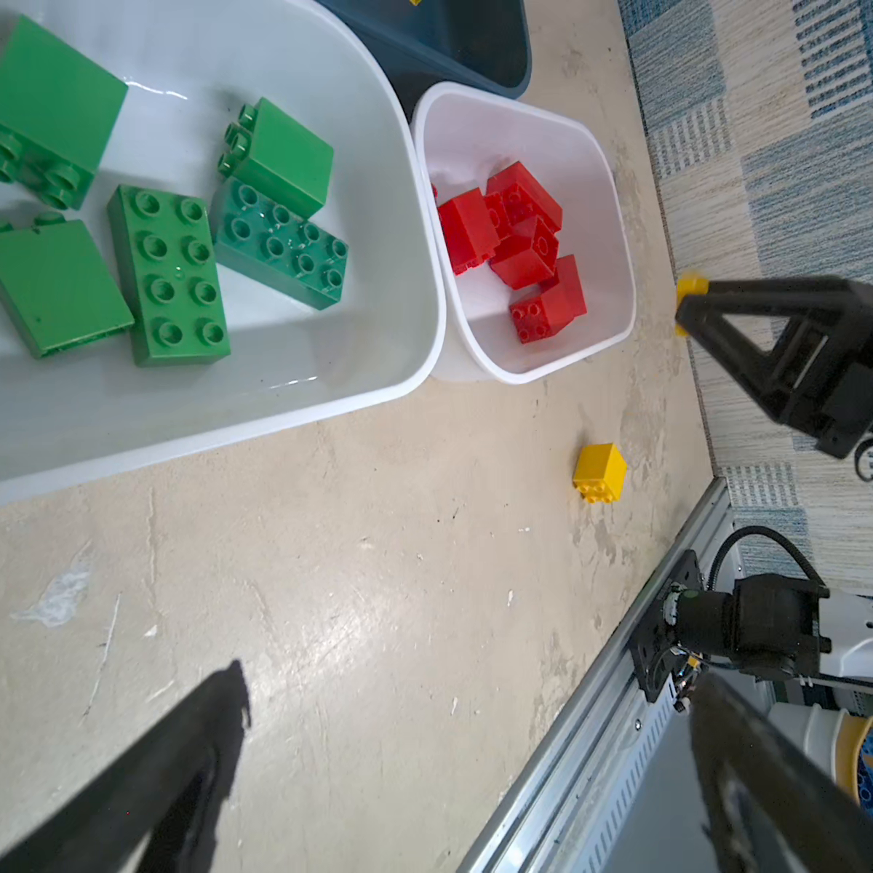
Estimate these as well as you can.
To be level with the long green brick at (158, 222), the gripper must still advance one hundred fifty-two millimetres.
Horizontally, the long green brick at (158, 222) is offset from the gripper to the left.
